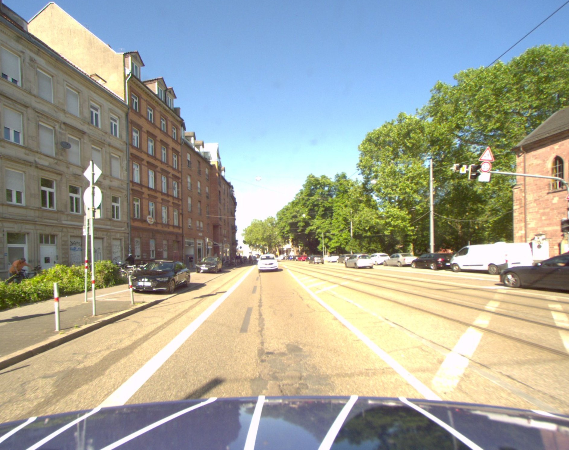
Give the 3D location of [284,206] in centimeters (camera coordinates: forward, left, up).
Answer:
(7425, 41, 456)

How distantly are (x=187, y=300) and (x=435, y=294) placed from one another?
9870mm

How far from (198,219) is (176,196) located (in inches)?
207

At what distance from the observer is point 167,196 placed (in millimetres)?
29307

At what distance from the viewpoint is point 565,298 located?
33.5ft

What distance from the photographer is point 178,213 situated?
3162 centimetres

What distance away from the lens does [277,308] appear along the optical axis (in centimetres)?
863

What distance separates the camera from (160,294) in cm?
1172

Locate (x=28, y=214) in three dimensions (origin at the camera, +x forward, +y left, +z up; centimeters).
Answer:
(1535, 1533, 67)

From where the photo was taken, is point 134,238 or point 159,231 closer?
point 134,238

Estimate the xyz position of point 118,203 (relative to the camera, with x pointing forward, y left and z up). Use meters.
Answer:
(22.70, 14.28, 1.84)

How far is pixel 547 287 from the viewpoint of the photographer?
34.5ft

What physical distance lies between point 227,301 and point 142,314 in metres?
3.02

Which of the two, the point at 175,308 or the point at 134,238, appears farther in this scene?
the point at 134,238

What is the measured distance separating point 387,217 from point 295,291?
123 feet

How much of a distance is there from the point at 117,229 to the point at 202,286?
11251mm

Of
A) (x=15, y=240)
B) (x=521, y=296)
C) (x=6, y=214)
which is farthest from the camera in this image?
(x=15, y=240)

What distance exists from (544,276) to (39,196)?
25.5 metres

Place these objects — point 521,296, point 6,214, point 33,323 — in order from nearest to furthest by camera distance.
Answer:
point 33,323, point 521,296, point 6,214

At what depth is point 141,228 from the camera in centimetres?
2469

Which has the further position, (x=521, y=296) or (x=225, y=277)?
(x=225, y=277)

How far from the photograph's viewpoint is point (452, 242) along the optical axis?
2752 inches

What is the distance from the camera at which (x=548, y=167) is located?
885 inches
